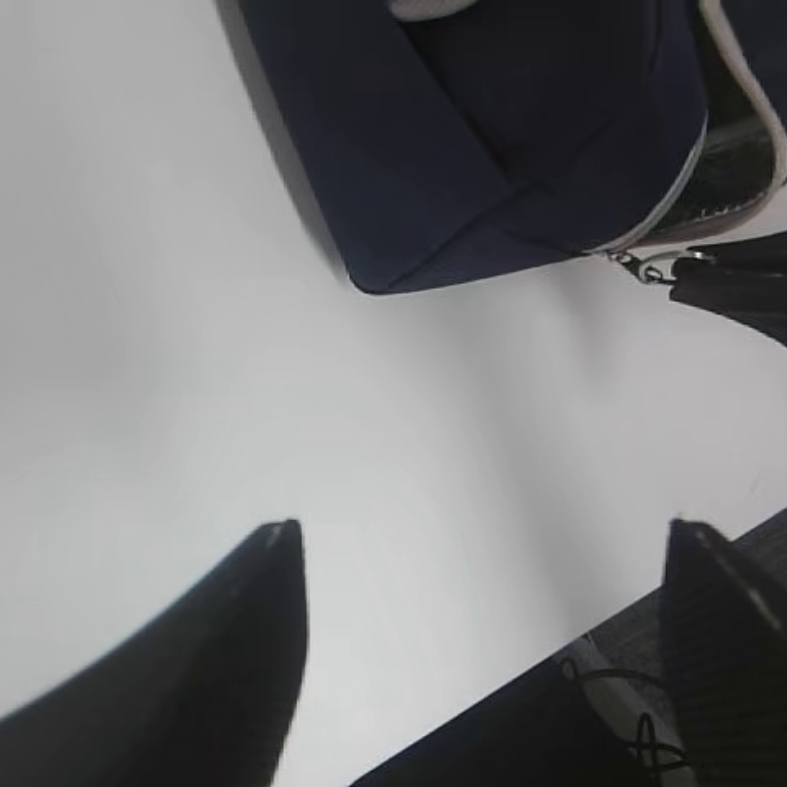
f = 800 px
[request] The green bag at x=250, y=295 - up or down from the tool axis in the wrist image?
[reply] not in frame
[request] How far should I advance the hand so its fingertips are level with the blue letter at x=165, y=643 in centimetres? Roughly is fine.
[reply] not in this picture
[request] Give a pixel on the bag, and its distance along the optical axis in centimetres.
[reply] x=505, y=133, 29 centimetres
